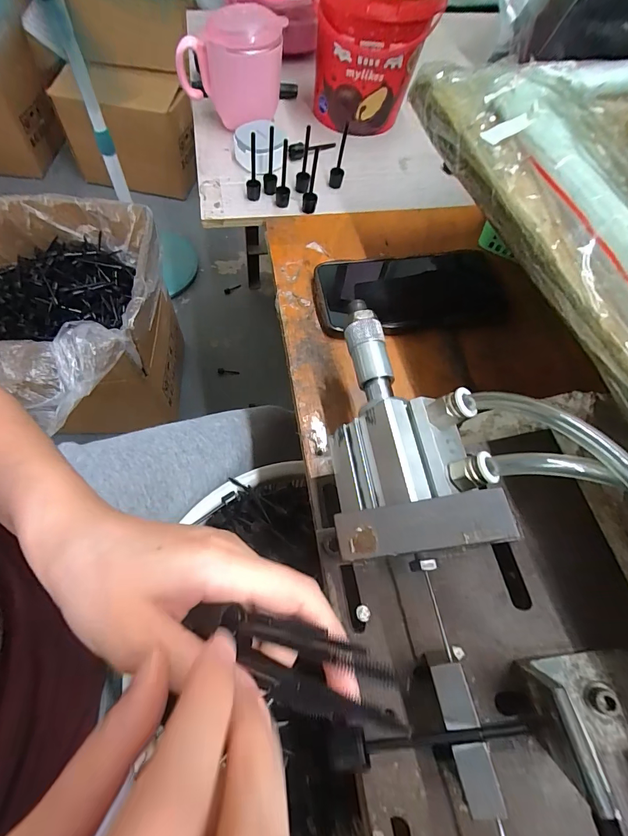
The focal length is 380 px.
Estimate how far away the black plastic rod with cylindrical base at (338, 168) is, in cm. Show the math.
Edge pixels: (346, 123), (334, 189)
Real span ≈ 7.1 cm
Span in pixels = sqrt((346 - 334)^2 + (189 - 123)^2) = 67 px
Depth = focal length * real span / span in pixels = 380 * 7.1 / 67 = 40.3 cm
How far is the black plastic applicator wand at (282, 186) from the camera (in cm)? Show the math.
Edge pixels: (287, 139), (278, 207)
Real span ≈ 6.8 cm
Span in pixels = sqrt((287 - 278)^2 + (207 - 139)^2) = 69 px
Depth = focal length * real span / span in pixels = 380 * 6.8 / 69 = 37.4 cm
